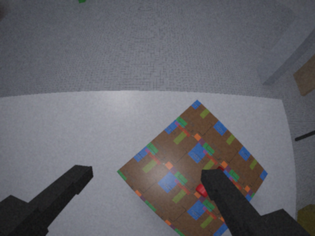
Out of point (224, 129) and point (90, 52), which one is the farther away?
point (90, 52)
Identify whichever of point (179, 206) and point (238, 65) lies farther from the camera.
point (238, 65)
What depth does the camera see the box at (181, 166) at (cm)? Just the number.
20.0
closer to camera: point (296, 147) or point (39, 175)?
point (39, 175)
Estimate the distance between the camera and point (58, 130). (in cm) Just the number.
28.6
